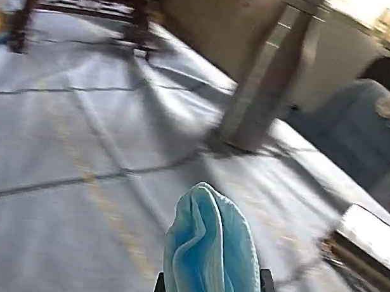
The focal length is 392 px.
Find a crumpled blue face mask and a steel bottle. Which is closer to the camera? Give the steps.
Crumpled blue face mask: at (212, 281), depth: about 9.8 cm
Steel bottle: at (272, 72), depth: about 43.3 cm
Compare the depths: 9.8 < 43.3
Closer to the camera: crumpled blue face mask
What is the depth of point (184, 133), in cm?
43.7
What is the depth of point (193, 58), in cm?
67.2
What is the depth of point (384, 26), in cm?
110.8
